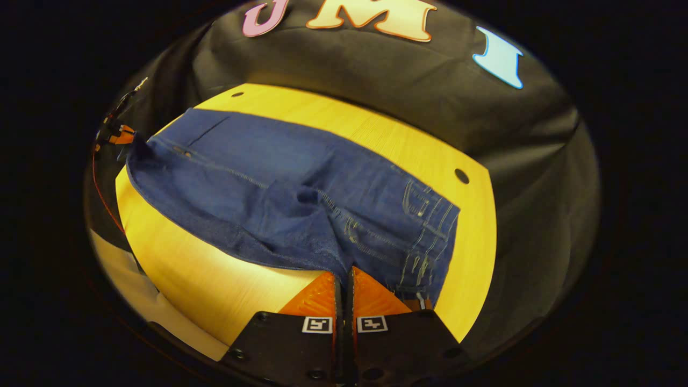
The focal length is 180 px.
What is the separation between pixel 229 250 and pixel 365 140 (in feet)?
1.29

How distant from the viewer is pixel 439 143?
46.5 centimetres

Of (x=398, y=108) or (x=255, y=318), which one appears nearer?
(x=255, y=318)

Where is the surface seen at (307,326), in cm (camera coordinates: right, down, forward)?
(-1.5, 6.2, 6.5)

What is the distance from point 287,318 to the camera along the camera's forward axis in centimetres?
6.9

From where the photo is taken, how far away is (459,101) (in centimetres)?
35.2

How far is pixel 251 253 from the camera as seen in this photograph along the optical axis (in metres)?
0.21

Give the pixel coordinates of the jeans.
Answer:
[279, 182]

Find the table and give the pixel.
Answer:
(214, 285)

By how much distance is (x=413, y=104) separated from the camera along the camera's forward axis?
1.460ft

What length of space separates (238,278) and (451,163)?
0.57m

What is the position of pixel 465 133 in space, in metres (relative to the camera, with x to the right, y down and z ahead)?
(0.433, -0.299, 0.440)

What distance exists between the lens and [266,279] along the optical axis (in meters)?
0.21

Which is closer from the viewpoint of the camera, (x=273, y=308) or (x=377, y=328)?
(x=377, y=328)

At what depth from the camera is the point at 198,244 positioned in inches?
8.24

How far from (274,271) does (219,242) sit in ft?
0.32

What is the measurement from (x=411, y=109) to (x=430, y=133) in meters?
0.12

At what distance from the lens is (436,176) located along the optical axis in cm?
37.1
